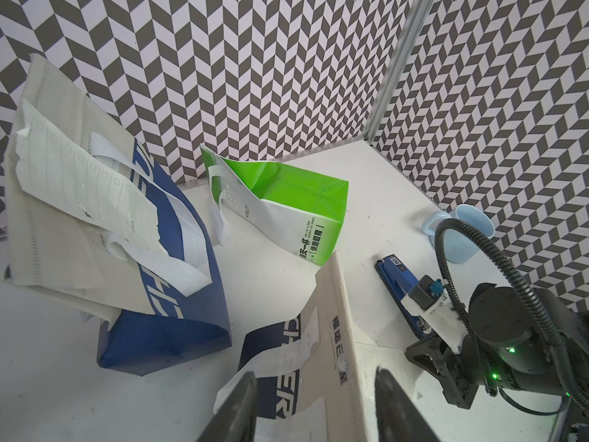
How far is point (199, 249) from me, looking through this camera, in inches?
12.0 in.

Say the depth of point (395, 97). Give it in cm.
72.4 cm.

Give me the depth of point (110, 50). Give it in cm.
35.0 cm.

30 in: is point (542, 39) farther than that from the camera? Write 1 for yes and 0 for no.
0

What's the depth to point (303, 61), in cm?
52.2 cm.

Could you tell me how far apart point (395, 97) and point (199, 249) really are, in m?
0.689 m.

